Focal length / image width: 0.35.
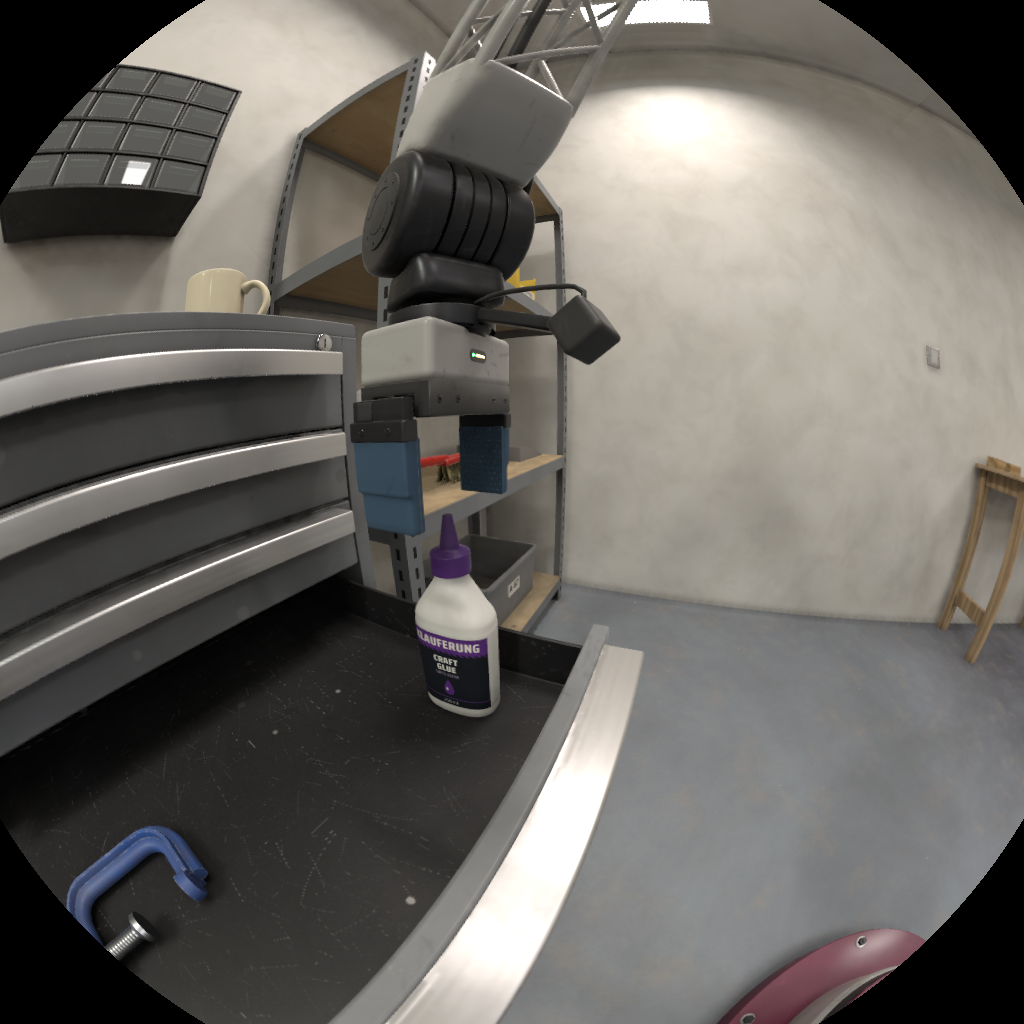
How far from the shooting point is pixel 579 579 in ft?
5.20

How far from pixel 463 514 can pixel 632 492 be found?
89.3 cm

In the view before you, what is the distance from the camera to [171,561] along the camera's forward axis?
203 mm

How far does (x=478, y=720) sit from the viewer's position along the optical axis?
26.9 centimetres

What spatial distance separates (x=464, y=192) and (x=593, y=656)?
0.32 metres

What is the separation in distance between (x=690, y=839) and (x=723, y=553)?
108.8 centimetres

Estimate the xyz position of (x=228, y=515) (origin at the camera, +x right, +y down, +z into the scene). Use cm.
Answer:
(-25.2, 0.3, 25.0)

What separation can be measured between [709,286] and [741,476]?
744mm

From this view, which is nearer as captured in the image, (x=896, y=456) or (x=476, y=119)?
(x=476, y=119)

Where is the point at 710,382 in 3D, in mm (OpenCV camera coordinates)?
(741, -483, 1143)

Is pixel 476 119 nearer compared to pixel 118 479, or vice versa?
pixel 476 119

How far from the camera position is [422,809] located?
0.594 ft

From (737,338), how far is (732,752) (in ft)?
4.42

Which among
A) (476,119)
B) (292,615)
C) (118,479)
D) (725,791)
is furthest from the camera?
(725,791)

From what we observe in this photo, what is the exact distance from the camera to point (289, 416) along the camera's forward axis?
0.30 m

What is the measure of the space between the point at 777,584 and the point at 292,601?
162.6 cm

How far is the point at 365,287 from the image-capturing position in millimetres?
687

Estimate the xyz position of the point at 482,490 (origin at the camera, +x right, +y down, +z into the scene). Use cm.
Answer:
(-2.3, -1.7, 28.2)

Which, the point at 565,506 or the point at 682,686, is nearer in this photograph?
the point at 682,686

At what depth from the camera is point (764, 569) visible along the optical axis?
1215 mm

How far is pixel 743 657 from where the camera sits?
1.00 metres

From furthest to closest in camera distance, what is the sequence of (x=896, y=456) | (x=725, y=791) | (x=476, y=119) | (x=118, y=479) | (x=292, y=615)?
(x=896, y=456) → (x=725, y=791) → (x=292, y=615) → (x=118, y=479) → (x=476, y=119)

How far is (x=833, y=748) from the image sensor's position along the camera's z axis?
1.757ft
